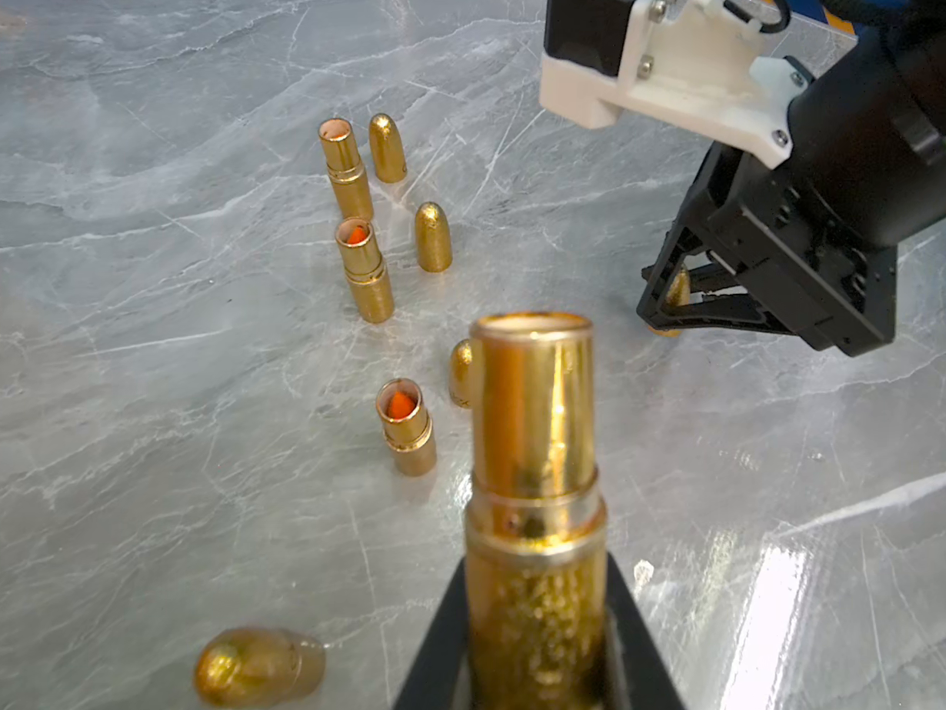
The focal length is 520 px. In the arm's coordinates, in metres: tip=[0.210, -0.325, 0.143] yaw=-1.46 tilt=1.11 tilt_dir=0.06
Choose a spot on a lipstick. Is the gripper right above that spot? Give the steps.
Lipstick: at (532, 472)
Going straight down, the gripper lands at: (539, 576)
Gap right in the image ~ -0.006 m
Gap up in the image ~ 0.004 m
Image right, in the arm's axes = (cos(yaw), sin(yaw)) = (cos(-1.46), sin(-1.46)) = (0.111, -0.994)
Image up, in the arm's axes = (-sin(yaw), cos(yaw)) = (0.994, 0.111)
Move = gap right * image right + gap up * image up = -0.006 * (0.111, -0.994) + 0.004 * (0.994, 0.111) = (0.003, 0.006) m
New position = tip + move = (0.210, -0.325) + (0.003, 0.006) = (0.213, -0.319) m
Distance to move = sqrt(0.003**2 + 0.006**2) = 0.007 m
Lined up (within 0.02 m)? 0.007 < 0.02, so yes
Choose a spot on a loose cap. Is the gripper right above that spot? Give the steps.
Loose cap: at (433, 237)
Going straight down, the gripper lands at: (539, 576)
Gap right in the image ~ -0.046 m
Gap up in the image ~ 0.164 m
Image right, in the arm's axes = (cos(yaw), sin(yaw)) = (cos(-1.46), sin(-1.46)) = (0.111, -0.994)
Image up, in the arm's axes = (-sin(yaw), cos(yaw)) = (0.994, 0.111)
Move = gap right * image right + gap up * image up = -0.046 * (0.111, -0.994) + 0.164 * (0.994, 0.111) = (0.158, 0.064) m
New position = tip + move = (0.210, -0.325) + (0.158, 0.064) = (0.368, -0.261) m
Distance to move = sqrt(0.158**2 + 0.064**2) = 0.170 m
Lined up (within 0.02 m)? 0.170 >= 0.02, so no
